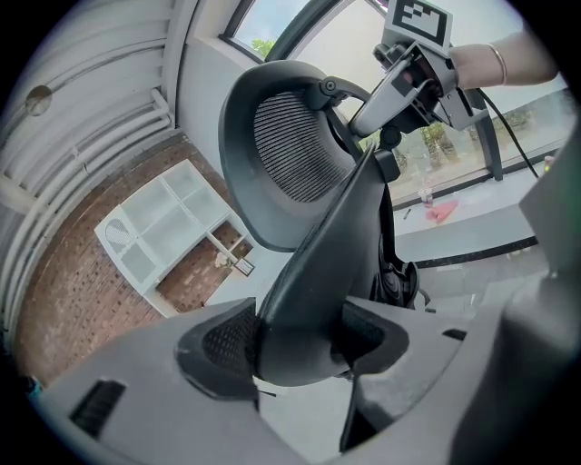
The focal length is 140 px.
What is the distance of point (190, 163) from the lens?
1.031m

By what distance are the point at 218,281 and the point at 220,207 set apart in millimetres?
731

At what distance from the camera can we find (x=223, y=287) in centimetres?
118.7

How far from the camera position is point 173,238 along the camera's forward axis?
3.149 ft

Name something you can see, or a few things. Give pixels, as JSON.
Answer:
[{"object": "backrest", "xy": [299, 146]}]

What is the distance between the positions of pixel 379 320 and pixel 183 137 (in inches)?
88.03

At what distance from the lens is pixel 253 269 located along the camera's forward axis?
1127 mm

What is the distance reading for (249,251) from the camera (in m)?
1.450

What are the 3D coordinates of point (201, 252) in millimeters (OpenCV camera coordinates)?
(-879, 221, 1206)

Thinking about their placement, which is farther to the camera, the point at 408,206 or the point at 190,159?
the point at 190,159

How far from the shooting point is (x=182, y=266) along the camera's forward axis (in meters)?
1.075

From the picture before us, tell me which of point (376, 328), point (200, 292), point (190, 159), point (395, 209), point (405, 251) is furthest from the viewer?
point (190, 159)

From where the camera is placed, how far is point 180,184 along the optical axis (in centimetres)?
105.9

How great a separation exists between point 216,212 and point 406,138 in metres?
1.639

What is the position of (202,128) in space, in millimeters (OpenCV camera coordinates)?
(-902, -1055, 1080)

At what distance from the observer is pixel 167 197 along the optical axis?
0.936 metres

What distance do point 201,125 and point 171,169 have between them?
58.0 centimetres
